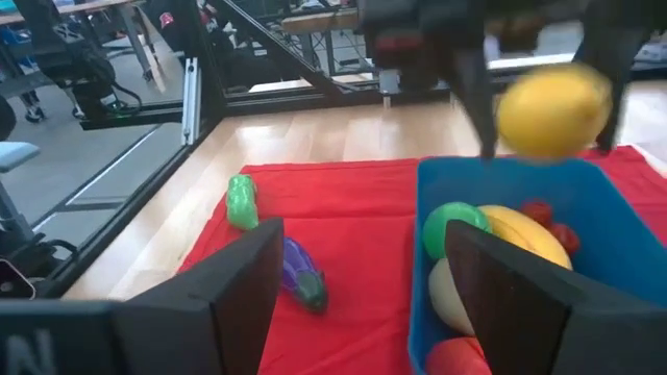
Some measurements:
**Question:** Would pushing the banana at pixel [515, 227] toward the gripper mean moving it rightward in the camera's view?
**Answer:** No.

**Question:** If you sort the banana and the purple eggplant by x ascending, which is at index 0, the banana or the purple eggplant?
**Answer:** The purple eggplant.

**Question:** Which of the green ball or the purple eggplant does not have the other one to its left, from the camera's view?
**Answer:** The purple eggplant.

